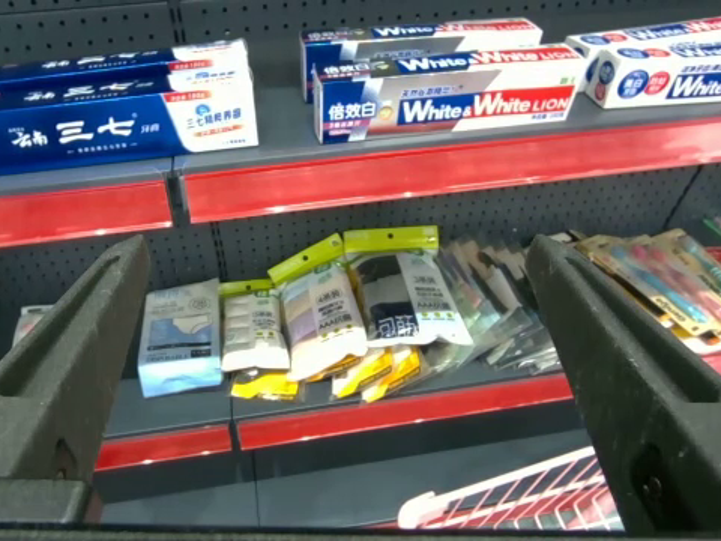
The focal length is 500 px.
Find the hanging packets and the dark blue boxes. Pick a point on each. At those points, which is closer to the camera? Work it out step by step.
Hanging packets: at (329, 314), depth ≈ 76.0 cm
Dark blue boxes: at (111, 111), depth ≈ 38.5 cm
Depths: 38.5 < 76.0
Closer: dark blue boxes
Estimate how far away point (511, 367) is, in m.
0.79
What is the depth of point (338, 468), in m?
1.12
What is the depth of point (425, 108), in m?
0.42
